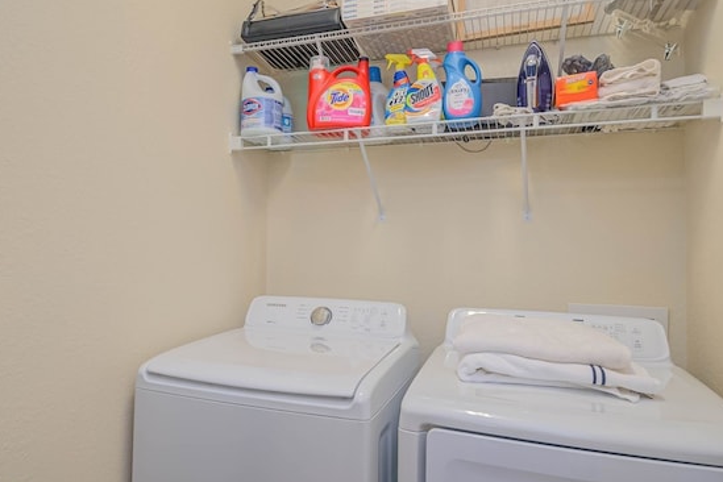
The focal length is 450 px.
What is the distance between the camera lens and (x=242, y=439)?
114cm

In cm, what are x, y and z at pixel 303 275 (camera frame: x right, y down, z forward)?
(-27, 16, 205)

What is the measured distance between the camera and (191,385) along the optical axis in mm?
1199

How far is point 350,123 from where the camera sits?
5.43 feet

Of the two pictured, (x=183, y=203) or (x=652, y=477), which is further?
(x=183, y=203)

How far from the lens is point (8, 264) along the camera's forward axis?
96cm

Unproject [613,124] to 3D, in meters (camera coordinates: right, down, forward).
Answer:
(0.80, -0.37, 1.44)

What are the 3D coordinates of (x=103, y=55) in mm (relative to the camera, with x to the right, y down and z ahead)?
(-709, -508, 1187)

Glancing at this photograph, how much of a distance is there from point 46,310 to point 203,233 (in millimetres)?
645

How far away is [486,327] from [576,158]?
84 cm

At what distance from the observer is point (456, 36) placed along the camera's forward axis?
5.69ft

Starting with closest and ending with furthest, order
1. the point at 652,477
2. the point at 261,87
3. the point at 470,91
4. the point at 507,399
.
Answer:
the point at 652,477 < the point at 507,399 < the point at 470,91 < the point at 261,87

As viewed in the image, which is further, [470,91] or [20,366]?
[470,91]

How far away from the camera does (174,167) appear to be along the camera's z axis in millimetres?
1480

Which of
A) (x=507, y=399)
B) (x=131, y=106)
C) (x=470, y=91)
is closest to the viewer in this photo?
(x=507, y=399)

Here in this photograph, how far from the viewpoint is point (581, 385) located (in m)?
1.10

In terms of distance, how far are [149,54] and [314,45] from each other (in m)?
0.67

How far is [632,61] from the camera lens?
5.35 feet

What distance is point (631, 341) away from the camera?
1.43 metres

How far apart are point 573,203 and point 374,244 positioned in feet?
2.63

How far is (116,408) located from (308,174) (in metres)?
1.21

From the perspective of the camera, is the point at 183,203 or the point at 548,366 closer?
the point at 548,366

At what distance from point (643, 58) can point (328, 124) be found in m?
1.17
